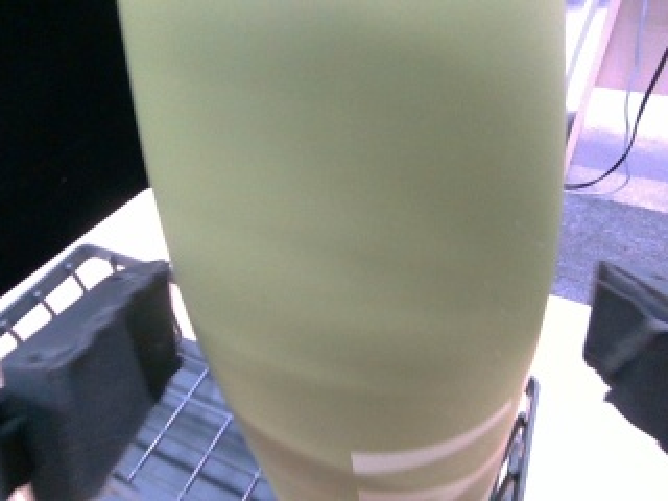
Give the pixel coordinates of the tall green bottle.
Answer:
[349, 241]

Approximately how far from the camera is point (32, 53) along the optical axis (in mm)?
881

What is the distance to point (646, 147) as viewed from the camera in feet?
5.233

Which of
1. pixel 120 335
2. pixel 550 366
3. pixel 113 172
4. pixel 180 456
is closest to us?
pixel 120 335

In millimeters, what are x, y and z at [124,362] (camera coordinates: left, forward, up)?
(34, 73, -18)

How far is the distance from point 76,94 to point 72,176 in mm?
180

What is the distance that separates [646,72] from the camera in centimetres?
116.9

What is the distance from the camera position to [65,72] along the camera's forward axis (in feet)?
3.100

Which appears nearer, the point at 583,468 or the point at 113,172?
the point at 583,468

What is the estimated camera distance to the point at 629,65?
1.184 metres

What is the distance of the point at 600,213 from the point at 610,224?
0.049 metres

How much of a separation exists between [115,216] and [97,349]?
41.0cm

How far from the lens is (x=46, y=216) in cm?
102.1

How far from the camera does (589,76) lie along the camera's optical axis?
1.261m

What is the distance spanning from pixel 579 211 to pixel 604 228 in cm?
9.3

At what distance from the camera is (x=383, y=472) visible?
0.066 meters

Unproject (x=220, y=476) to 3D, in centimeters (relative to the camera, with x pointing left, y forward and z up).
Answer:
(5.6, 22.4, -11.2)

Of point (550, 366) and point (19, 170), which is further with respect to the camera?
point (19, 170)
